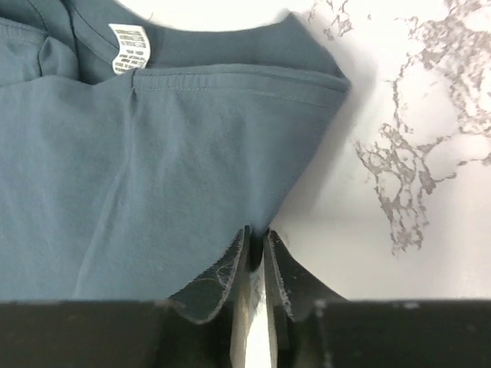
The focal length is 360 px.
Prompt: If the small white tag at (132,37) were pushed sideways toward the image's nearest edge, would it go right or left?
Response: Left.

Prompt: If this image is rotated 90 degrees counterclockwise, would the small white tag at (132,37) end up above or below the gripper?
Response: Below.

